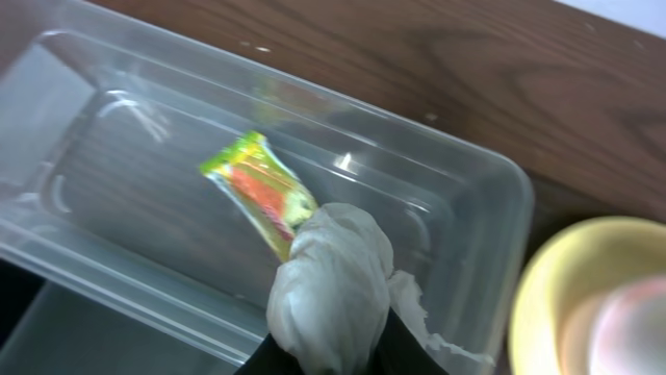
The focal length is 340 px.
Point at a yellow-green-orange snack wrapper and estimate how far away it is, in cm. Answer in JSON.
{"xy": [260, 193], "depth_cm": 24.9}
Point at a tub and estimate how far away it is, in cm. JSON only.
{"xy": [126, 156], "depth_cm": 26.8}
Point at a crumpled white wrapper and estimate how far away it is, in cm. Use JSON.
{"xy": [333, 281], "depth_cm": 7.4}
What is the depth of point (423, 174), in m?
0.216
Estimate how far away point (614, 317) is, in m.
0.194
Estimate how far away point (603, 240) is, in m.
0.246
